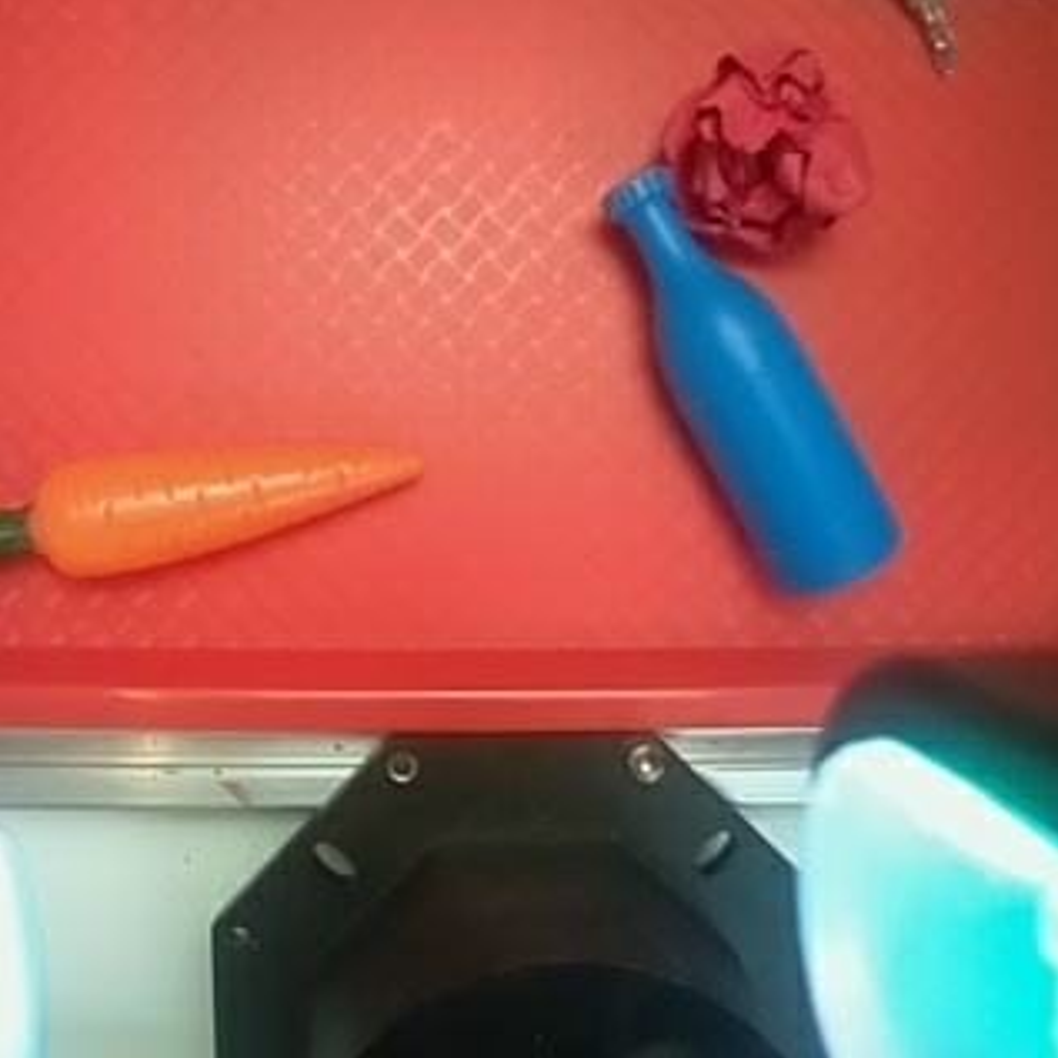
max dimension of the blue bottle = 0.113m
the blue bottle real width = 0.033m
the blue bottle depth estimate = 0.265m
